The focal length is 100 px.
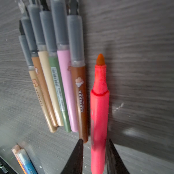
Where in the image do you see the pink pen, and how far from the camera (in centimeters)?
[99,114], 7.7 centimeters

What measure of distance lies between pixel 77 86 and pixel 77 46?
2.9 cm

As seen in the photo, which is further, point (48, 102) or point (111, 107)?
point (48, 102)

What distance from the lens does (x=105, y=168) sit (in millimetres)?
117

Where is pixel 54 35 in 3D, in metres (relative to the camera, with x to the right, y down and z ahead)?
(-0.025, -0.038, 0.079)

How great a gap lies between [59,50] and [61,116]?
2.59 inches

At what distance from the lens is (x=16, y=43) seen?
12.3cm

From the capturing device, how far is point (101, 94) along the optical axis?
0.236 ft

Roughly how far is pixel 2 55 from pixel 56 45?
0.121 meters

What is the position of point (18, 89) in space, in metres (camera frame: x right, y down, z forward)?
(-0.105, 0.004, 0.161)

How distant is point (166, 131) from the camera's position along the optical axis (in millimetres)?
65

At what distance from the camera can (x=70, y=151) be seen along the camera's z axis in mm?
145

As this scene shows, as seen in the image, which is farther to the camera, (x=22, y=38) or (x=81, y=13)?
(x=22, y=38)

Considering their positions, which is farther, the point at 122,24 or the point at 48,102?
the point at 48,102

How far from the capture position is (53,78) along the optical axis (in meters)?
0.094

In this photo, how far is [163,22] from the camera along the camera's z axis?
1.91 inches

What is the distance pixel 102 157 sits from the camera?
96 millimetres

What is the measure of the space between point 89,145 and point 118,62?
0.097 m
